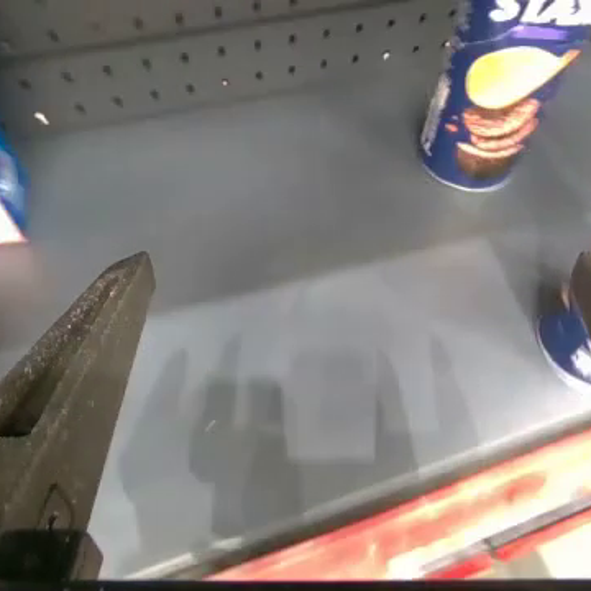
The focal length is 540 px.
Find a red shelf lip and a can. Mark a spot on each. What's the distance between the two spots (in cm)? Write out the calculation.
Red shelf lip: at (398, 540), depth ≈ 24.1 cm
Can: at (519, 40), depth ≈ 26.9 cm
Difference across the image ≈ 24.8 cm
Depth difference = 26.9 - 24.1 = 2.8 cm
Straight-line distance = √(difference across the image² + depth difference²) = √(24.8² + 2.8²) = 25.0 cm
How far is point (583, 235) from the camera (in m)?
0.343
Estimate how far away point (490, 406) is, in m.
0.271
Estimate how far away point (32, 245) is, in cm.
30.6
